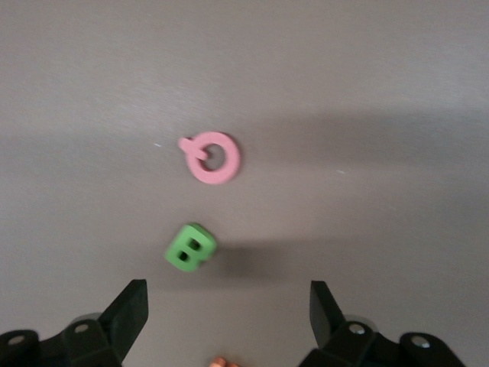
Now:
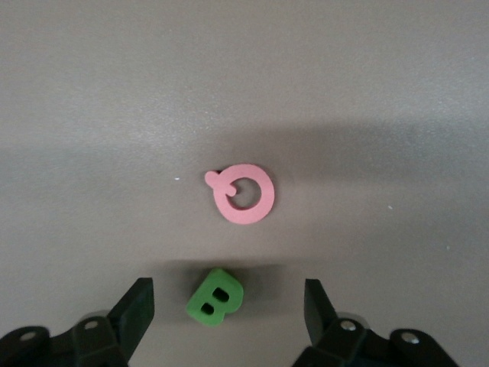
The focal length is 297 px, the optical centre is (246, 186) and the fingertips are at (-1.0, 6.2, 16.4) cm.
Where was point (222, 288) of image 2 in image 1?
[195, 239]
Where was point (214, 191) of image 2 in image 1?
[187, 155]
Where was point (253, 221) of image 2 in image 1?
[221, 182]
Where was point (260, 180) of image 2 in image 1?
[227, 147]
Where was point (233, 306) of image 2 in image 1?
[205, 254]
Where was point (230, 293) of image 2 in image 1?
[202, 243]
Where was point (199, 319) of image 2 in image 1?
[175, 264]
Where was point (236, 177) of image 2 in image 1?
[205, 143]
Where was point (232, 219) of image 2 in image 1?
[202, 179]
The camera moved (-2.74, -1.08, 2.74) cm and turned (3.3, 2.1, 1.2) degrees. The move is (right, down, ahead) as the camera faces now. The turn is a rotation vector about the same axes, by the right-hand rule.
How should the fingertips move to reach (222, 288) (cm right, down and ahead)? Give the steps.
Same point in image 1: (195, 239)
Lens distortion: small
With the camera's turn undone = (195, 239) rotated by (-3.3, -2.1, -1.2) degrees = (184, 258)
Disparity in x = 184 - 222 = -38 px
Pixels from centre = 184 - 246 = -62 px
Depth = (focal length * move right - pixels from centre * move ahead) / disparity = (297 * (-2.74) - (-62) * 2.74) / (-38) = (-813.78 - (-169.88)) / (-38) = -643.9 / (-38) = 16.9 cm
Right of the camera = (x - centre x) * depth / focal length = (222 - 246) * 16.9 / 297 = -1.4 cm
Down from the camera = (y - centre y) * depth / focal length = (288 - 186) * 16.9 / 297 = 5.8 cm
Offset = (right, down, depth) - fingertips = (-1.4, 5.8, 16.9) - (-1.0, 6.2, 16.4) = (-0.4, -0.4, 0.5) cm
Is that point where the fingertips would close? maybe
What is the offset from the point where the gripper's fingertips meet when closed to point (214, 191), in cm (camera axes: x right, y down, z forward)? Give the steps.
Same point in image 1: (187, 155)
Lens distortion: small
With the camera's turn undone = (187, 155) rotated by (-3.3, -2.1, -1.2) degrees = (175, 173)
Disparity in x = 175 - 214 = -39 px
Pixels from centre = 175 - 246 = -71 px
Depth = (focal length * move right - pixels from centre * move ahead) / disparity = (297 * (-2.74) - (-71) * 2.74) / (-39) = (-813.78 - (-194.54)) / (-39) = -619.24 / (-39) = 15.9 cm
Right of the camera = (x - centre x) * depth / focal length = (214 - 246) * 15.9 / 297 = -1.7 cm
Down from the camera = (y - centre y) * depth / focal length = (191 - 186) * 15.9 / 297 = 0.3 cm
Offset = (right, down, depth) - fingertips = (-1.7, 0.3, 15.9) - (-1.0, 6.2, 16.4) = (-0.7, -5.9, -0.5) cm
Is that point where the fingertips would close? no
